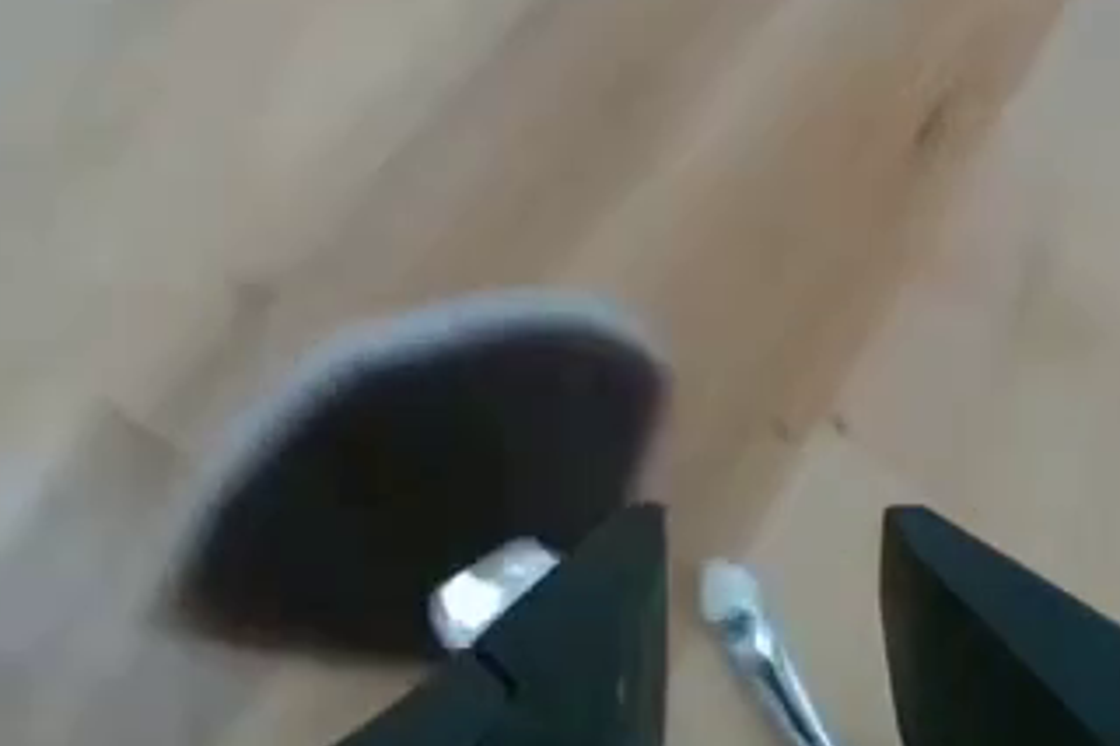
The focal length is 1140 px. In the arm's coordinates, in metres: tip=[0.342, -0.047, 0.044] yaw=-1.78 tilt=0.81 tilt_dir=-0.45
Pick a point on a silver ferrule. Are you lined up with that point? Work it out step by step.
Silver ferrule: pixel (747, 632)
Where the gripper would land if lowered straight down: (656, 665)
Gap right in the image ≈ 0.013 m
Gap up in the image ≈ 0.006 m
Image right, in the arm's axes = (cos(yaw), sin(yaw)) = (cos(-1.78), sin(-1.78)) = (-0.208, -0.978)
Image up, in the arm's axes = (-sin(yaw), cos(yaw)) = (0.978, -0.208)
Move = gap right * image right + gap up * image up = 0.013 * (-0.208, -0.978) + 0.006 * (0.978, -0.208) = (0.003, -0.014) m
Goal = tip + move = (0.342, -0.047) + (0.003, -0.014) = (0.345, -0.061) m
Distance to move = sqrt(0.003^2 + (-0.014)^2) = 0.014 m
Lined up (within 0.02 m)? 0.014 < 0.02, so yes
